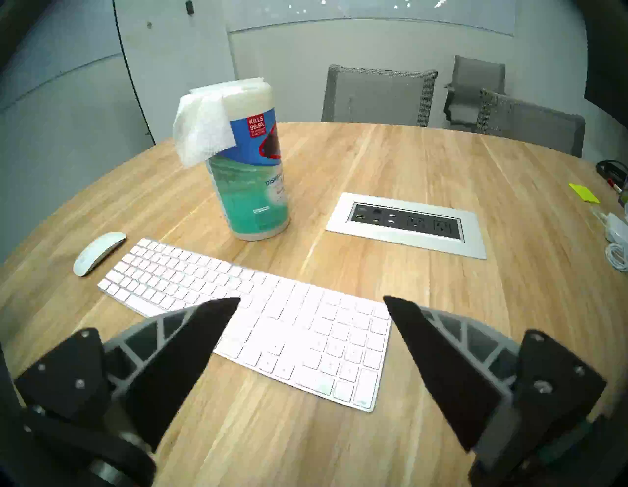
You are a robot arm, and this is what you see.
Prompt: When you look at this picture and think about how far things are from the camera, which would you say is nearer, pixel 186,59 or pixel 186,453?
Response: pixel 186,453

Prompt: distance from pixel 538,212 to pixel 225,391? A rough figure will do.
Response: about 592 mm

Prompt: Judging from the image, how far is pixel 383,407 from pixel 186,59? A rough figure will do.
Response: about 2525 mm

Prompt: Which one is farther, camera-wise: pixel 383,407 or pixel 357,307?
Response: pixel 357,307

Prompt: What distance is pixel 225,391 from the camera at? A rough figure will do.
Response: about 217 mm

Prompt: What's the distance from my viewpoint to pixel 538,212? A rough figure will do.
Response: about 393 mm

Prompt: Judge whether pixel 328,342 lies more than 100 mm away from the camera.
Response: yes

